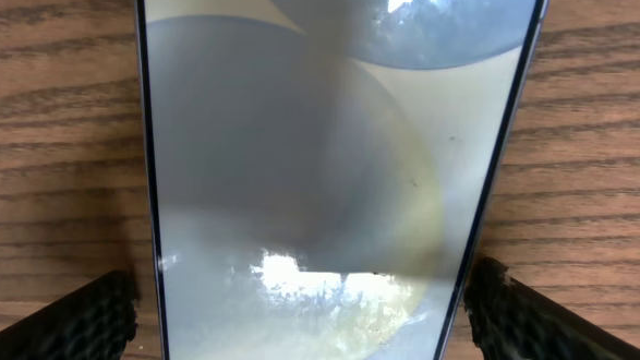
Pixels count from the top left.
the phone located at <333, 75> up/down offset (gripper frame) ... up 0.056m
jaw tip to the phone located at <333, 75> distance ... 0.057m
